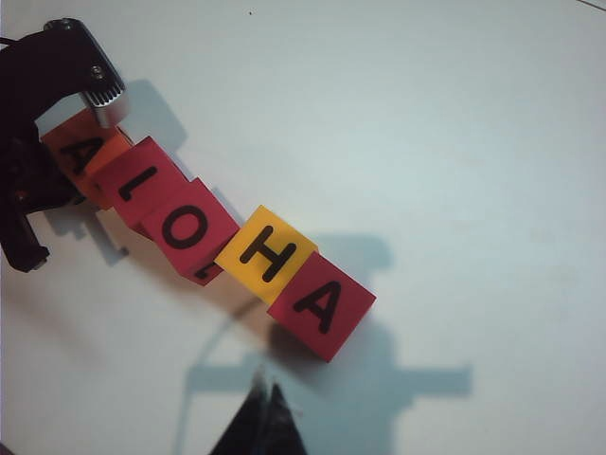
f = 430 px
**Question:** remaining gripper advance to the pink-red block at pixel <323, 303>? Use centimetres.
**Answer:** 14

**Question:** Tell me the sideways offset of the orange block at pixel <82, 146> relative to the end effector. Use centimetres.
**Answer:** 16 left

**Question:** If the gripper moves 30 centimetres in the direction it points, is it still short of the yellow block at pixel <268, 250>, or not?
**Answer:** No.

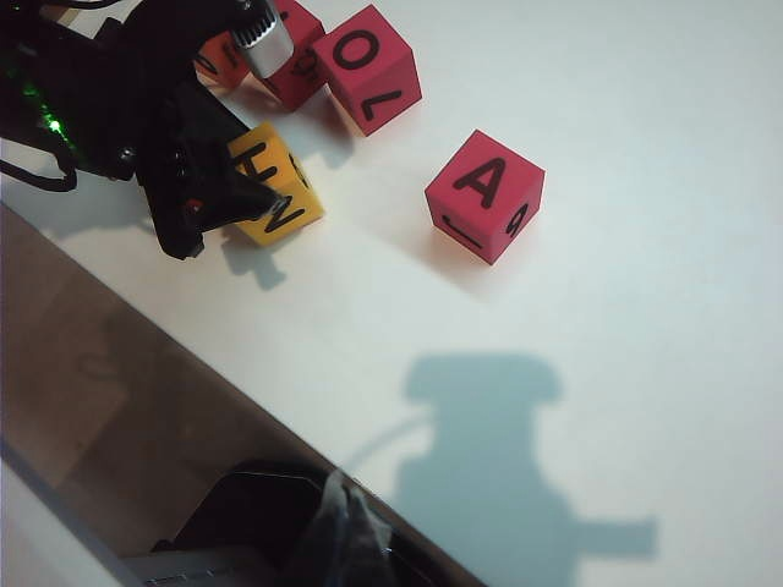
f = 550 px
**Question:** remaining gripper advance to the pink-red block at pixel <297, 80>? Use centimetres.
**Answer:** 36

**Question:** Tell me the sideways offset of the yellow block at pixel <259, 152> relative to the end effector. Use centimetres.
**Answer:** 8 left

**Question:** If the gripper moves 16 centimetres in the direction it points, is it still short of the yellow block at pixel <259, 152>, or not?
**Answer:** Yes.

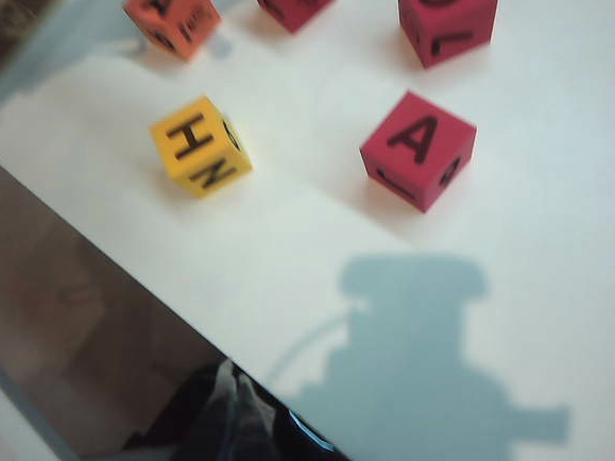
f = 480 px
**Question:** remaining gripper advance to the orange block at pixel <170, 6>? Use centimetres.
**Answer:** 35

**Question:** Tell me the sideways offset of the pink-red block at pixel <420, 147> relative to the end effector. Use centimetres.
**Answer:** 9 right

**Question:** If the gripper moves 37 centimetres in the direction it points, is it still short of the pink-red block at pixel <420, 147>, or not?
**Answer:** No.

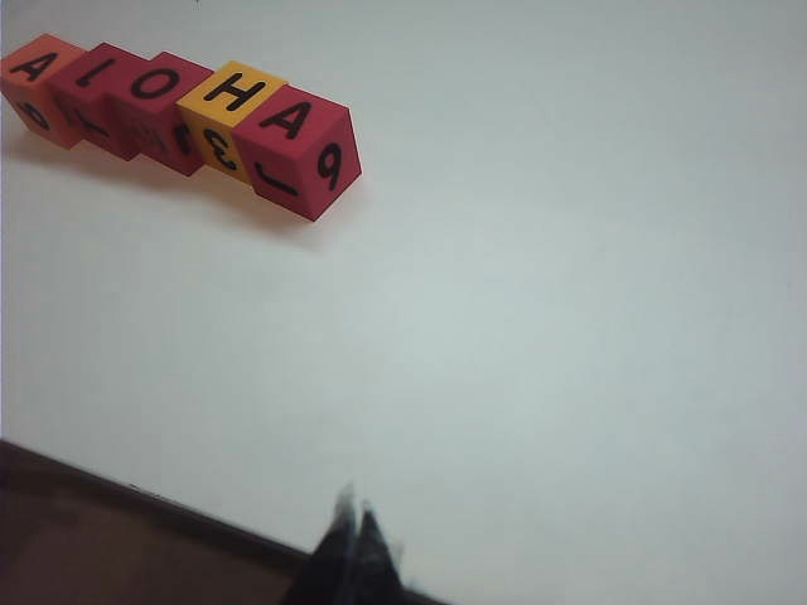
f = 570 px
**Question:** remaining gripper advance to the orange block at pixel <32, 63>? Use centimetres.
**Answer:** 35

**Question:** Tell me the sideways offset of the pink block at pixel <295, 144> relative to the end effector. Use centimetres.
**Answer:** 6 left

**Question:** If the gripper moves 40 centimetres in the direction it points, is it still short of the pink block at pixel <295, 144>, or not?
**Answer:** No.

